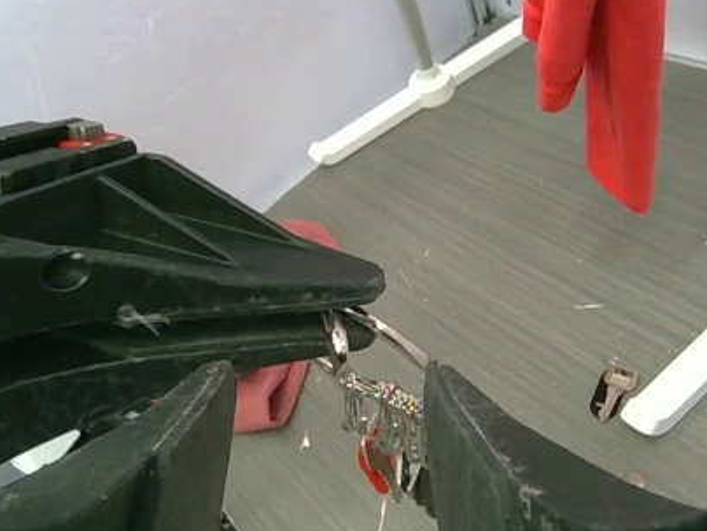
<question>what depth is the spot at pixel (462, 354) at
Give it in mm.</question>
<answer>647 mm.</answer>
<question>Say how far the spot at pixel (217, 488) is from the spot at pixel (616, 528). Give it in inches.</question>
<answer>3.7 in.</answer>
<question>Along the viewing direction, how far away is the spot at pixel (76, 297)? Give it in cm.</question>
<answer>14.5 cm.</answer>
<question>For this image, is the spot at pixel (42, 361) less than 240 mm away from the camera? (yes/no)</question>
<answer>Yes.</answer>
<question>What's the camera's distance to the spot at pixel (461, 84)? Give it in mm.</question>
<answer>919 mm.</answer>
